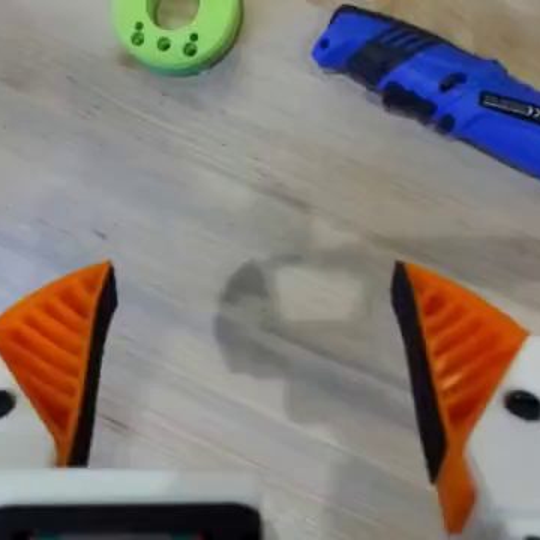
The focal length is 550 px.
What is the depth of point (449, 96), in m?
0.341
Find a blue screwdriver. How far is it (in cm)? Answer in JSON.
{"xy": [471, 102], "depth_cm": 33.8}
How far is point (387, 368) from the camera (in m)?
0.389
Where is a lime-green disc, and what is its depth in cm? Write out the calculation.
Location: (174, 32)
Endpoints: (119, 38), (236, 38)
Size in the image = 236 - 119 = 117 px
Real size ≈ 8.1 cm
Distance = focal length * real size / size in the image = 550 * 8.1 / 117 = 38.1 cm
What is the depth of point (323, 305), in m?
0.392
